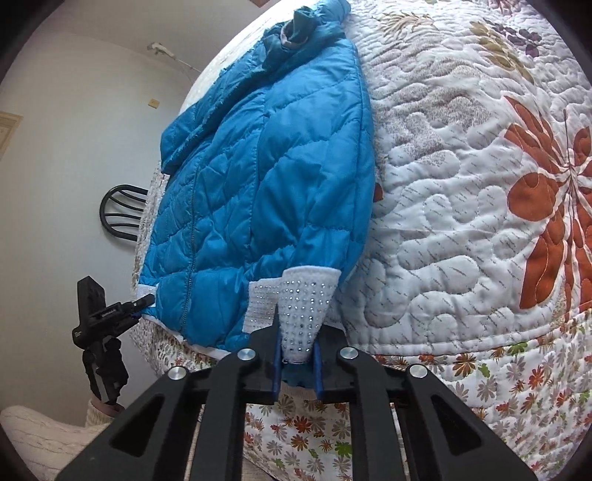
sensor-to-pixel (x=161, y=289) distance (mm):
272
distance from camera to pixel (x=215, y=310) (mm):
184
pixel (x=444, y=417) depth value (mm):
45
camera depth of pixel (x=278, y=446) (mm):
123
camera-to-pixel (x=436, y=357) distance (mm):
91
